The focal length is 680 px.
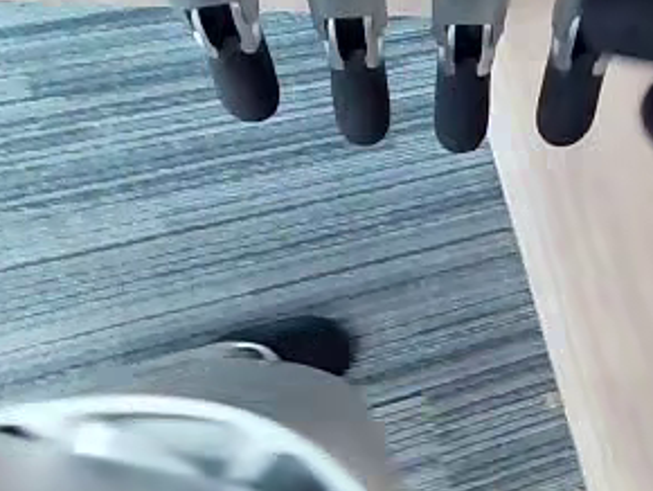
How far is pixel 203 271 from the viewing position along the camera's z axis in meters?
0.578

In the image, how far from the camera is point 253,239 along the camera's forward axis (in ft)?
1.914

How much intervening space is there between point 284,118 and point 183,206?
0.113 metres

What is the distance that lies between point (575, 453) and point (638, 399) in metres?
0.085

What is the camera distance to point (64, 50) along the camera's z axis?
60.3 centimetres

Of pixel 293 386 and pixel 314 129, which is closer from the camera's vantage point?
pixel 293 386

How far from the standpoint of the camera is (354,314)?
0.576m

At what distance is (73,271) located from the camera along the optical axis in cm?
57.5

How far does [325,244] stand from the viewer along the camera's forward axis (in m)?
0.585

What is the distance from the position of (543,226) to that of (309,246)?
198 millimetres

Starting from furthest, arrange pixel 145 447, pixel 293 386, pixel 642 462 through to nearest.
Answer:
pixel 642 462, pixel 293 386, pixel 145 447

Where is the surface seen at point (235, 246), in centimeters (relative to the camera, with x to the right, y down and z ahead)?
(-7.2, 0.1, 58.2)

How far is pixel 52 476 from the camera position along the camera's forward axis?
0.089 meters

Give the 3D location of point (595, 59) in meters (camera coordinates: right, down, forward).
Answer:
(0.050, -0.035, 0.121)

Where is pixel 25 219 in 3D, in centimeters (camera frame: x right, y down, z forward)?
(-22.9, -2.0, 58.1)

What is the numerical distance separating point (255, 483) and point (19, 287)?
0.522 metres

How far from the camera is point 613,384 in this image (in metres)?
0.513

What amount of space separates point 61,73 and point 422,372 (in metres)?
0.383

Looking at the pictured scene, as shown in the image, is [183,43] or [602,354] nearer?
[602,354]

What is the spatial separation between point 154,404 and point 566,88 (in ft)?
0.317

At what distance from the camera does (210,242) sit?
1.909 feet

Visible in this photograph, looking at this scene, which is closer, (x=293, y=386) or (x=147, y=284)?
(x=293, y=386)

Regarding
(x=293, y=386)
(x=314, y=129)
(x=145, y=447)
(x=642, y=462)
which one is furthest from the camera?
(x=314, y=129)
